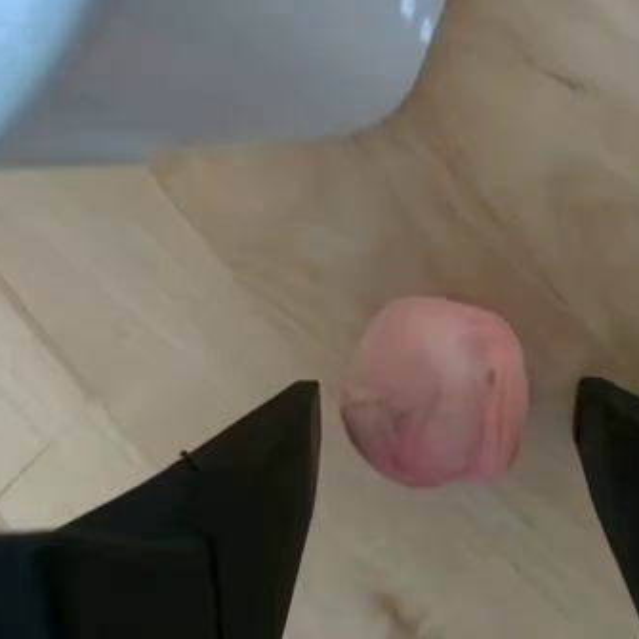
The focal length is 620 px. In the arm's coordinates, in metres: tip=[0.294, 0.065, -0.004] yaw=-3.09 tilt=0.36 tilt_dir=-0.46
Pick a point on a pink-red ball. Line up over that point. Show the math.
Pink-red ball: pixel (433, 407)
Spot straight below the gripper: (447, 404)
Error right in the image: about -0.001 m
Error up in the image: about 0.003 m
Image right, in the arm's axes = (cos(yaw), sin(yaw)) = (cos(-3.09), sin(-3.09)) = (-0.999, -0.052)
Image up, in the arm's axes = (-sin(yaw), cos(yaw)) = (0.052, -0.999)
Move = error right * image right + error up * image up = -0.001 * (-0.999, -0.052) + 0.003 * (0.052, -0.999) = (0.001, -0.003) m
Goal = tip + move = (0.294, 0.065) + (0.001, -0.003) = (0.295, 0.062) m
Length of the move = sqrt(0.001^2 + (-0.003)^2) = 0.003 m
Lined up already (within 0.02 m)? 0.003 < 0.02, so yes
